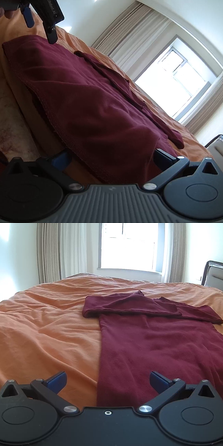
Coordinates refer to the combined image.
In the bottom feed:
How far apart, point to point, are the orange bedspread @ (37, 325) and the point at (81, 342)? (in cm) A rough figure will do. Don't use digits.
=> nineteen centimetres
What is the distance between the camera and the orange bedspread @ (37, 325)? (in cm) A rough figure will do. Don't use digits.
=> thirty-three centimetres
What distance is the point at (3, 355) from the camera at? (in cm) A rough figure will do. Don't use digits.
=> eighteen centimetres
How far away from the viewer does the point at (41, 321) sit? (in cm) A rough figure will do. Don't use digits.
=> thirty-four centimetres
